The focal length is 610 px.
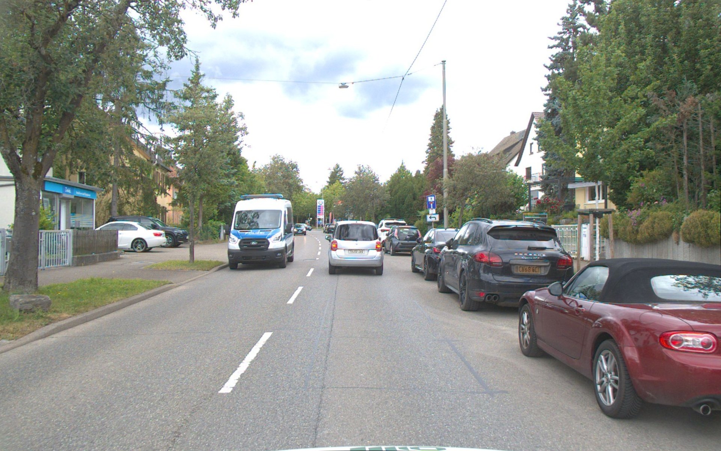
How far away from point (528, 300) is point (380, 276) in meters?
10.1

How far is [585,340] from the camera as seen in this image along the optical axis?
5.71m

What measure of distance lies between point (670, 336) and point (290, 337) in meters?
4.98

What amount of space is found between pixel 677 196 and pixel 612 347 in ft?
49.0

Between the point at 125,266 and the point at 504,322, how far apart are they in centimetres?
1523

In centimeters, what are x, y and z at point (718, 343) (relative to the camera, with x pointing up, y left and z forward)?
(-83, -254, 437)

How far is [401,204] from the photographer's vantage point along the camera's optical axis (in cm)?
6669

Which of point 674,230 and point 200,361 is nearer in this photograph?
point 200,361

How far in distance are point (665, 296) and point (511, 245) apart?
6.19m

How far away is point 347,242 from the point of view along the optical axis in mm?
17406

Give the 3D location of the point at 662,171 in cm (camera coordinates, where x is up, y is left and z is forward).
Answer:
(144, -900, 1846)

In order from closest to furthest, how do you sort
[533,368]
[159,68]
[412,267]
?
[533,368], [159,68], [412,267]

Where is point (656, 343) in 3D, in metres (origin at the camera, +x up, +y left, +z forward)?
(-0.88, -2.21, 4.61)

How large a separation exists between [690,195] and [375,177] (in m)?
51.4

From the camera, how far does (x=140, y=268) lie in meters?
20.2

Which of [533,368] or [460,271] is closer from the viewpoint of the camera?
[533,368]

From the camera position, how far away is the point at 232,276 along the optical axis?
60.9ft

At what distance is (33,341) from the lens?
8.31 metres

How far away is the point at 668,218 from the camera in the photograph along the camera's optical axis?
52.4 ft

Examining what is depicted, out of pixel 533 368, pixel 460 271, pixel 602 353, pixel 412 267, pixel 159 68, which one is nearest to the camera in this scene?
pixel 602 353

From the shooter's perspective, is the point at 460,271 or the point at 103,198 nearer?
the point at 460,271

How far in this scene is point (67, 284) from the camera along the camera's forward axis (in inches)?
566

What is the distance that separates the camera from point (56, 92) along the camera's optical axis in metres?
10.6
